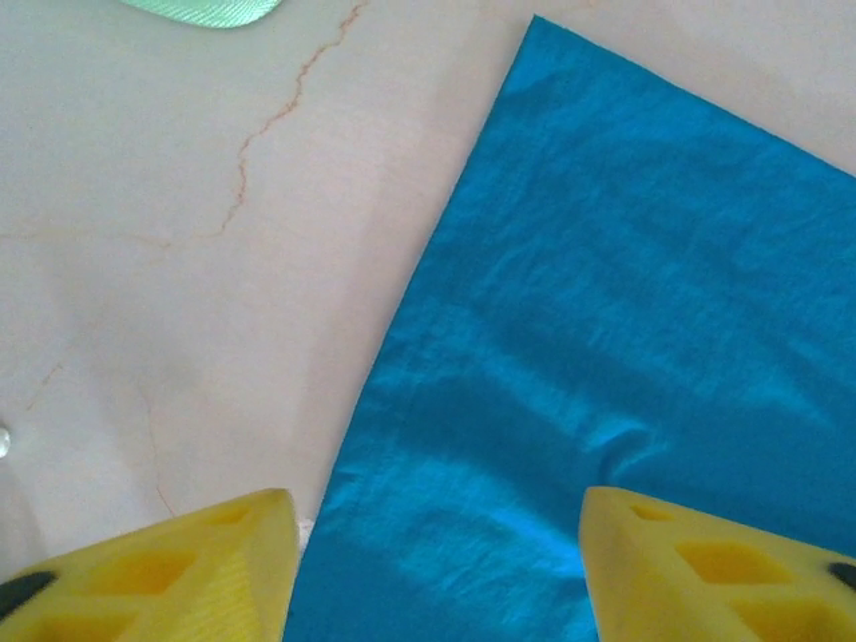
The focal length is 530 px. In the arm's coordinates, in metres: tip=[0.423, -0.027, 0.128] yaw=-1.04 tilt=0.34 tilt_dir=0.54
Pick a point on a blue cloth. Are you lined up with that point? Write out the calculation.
Blue cloth: at (625, 314)
Going straight down, the gripper lands at: (437, 383)
Gap right in the picture ≈ 0.069 m
Gap up in the picture ≈ 0.025 m
Picture right, in the arm's axes = (cos(yaw), sin(yaw)) = (cos(-1.04), sin(-1.04)) = (0.506, -0.862)
Picture up, in the arm's axes = (-sin(yaw), cos(yaw)) = (0.862, 0.506)
Move = gap right × picture right + gap up × picture up = 0.069 × (0.506, -0.862) + 0.025 × (0.862, 0.506) = (0.056, -0.047) m
New position = tip + move = (0.423, -0.027) + (0.056, -0.047) = (0.479, -0.074) m
Length of the move = √(0.056² + (-0.047)²) = 0.073 m
Lined up (within 0.02 m)? 0.073 ≥ 0.02, so no
